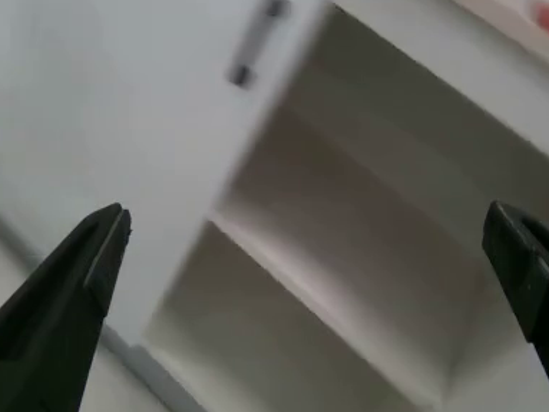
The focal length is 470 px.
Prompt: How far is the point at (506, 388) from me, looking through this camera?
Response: 45.3 cm.

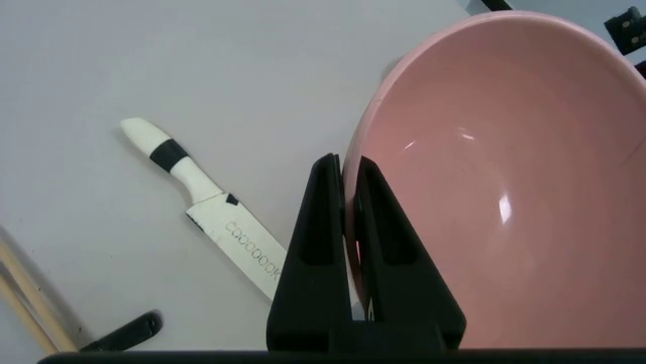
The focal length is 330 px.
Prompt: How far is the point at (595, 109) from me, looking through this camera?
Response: 13.8 cm.

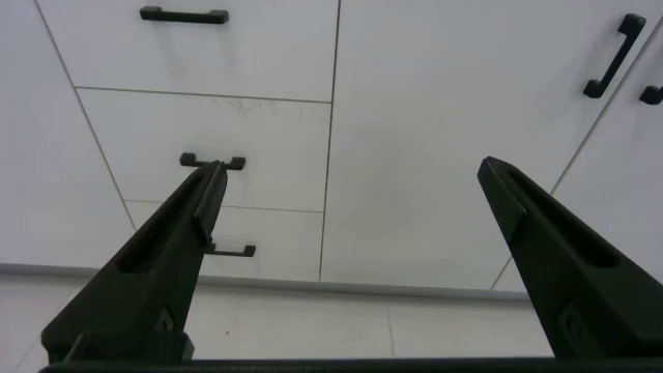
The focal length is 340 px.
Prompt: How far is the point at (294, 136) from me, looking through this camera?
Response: 53.1 cm.

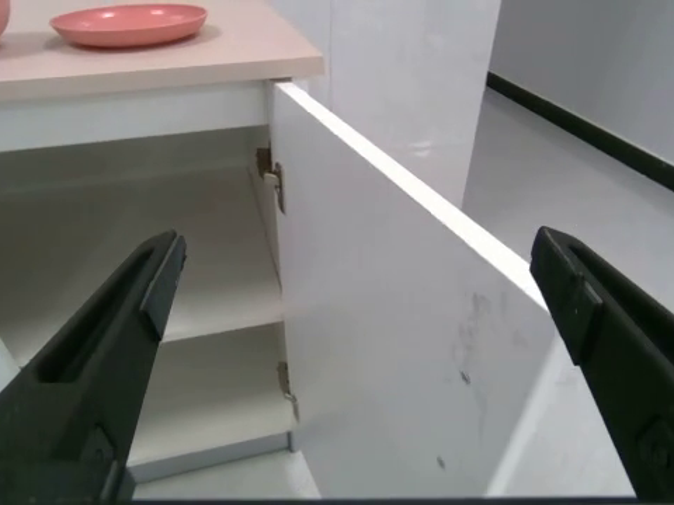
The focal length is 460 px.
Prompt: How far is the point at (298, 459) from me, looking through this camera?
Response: 90.2 cm.

